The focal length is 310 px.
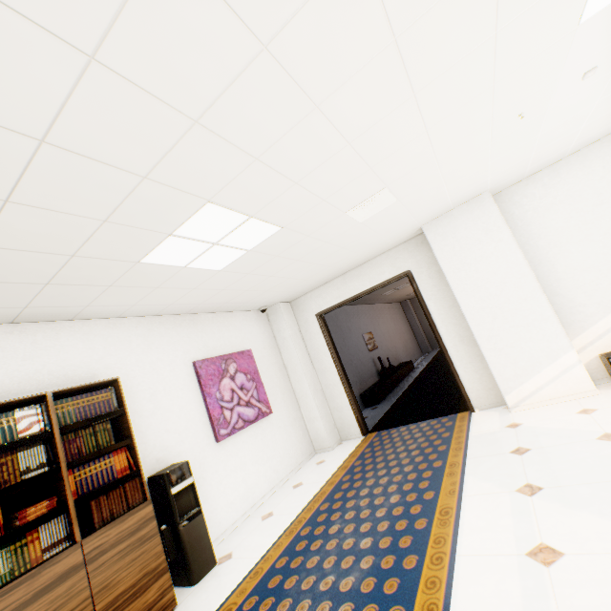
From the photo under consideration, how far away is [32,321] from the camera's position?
310 cm

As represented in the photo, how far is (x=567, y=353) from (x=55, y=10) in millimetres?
5414

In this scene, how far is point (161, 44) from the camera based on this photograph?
4.04ft

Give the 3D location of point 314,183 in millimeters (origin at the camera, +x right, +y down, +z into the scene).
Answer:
(77, -1033, 2592)

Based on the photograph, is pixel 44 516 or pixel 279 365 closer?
pixel 44 516

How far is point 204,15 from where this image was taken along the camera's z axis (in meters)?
1.19

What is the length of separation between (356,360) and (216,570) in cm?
656

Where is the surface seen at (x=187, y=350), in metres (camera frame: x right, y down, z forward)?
(-1.73, 0.67, 4.49)

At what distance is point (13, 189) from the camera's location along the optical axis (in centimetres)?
161

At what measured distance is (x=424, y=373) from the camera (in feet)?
33.0

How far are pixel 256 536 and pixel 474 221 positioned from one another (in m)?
5.04

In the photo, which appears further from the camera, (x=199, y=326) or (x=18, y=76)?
(x=199, y=326)

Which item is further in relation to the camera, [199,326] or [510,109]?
[199,326]

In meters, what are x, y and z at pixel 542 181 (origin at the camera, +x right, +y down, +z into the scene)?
(3.40, -1.77, 4.38)

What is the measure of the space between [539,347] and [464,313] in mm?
1008

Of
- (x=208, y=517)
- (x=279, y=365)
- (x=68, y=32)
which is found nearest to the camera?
(x=68, y=32)

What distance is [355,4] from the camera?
1.35m

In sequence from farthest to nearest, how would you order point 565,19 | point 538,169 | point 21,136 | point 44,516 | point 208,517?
point 538,169
point 208,517
point 44,516
point 565,19
point 21,136

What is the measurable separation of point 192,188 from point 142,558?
3.19 meters

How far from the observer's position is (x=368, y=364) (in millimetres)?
9797

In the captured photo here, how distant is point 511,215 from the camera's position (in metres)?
4.57

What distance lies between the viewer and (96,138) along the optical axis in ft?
4.96

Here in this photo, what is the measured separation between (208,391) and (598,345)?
5.40 meters
